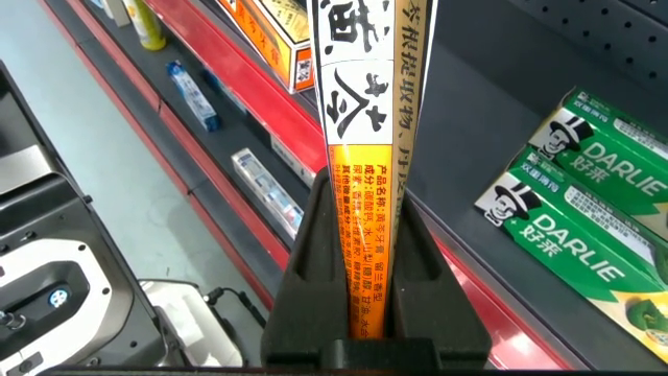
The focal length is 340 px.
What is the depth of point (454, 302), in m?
0.075
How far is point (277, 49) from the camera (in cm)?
26.5
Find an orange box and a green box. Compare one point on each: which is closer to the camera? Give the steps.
Orange box: at (272, 20), depth ≈ 25.6 cm
Green box: at (603, 254), depth ≈ 19.9 cm
Comparison: 19.9 < 25.6
Answer: green box
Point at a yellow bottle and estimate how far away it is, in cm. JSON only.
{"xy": [144, 21], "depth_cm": 82.4}
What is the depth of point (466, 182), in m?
0.262
